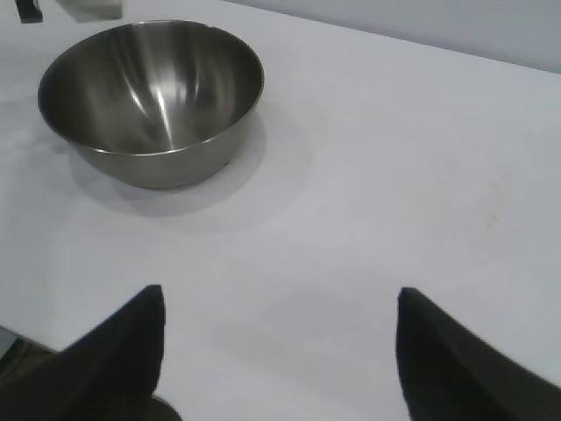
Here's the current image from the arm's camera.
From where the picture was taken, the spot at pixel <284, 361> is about 9.9 in away.
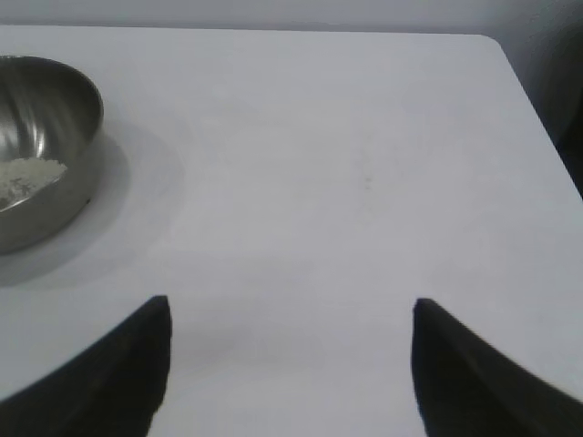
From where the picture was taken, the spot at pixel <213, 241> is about 12.0 in away.
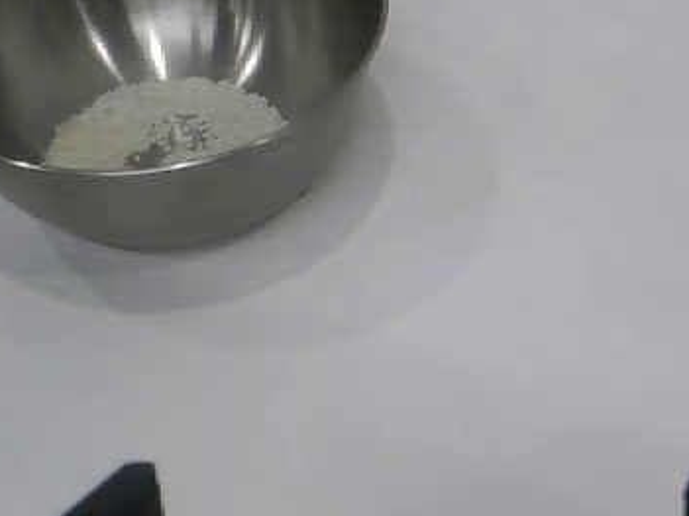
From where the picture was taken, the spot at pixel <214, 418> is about 11.5 in away.
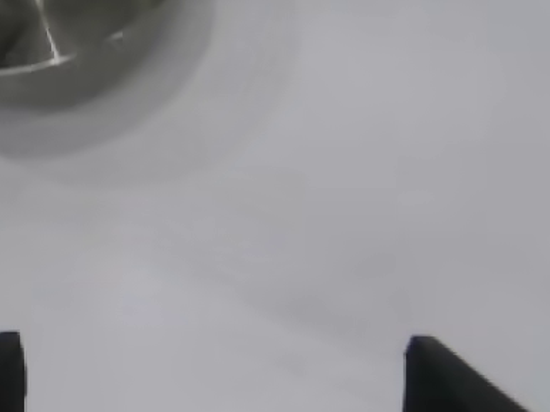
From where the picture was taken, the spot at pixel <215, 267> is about 10.3 in away.
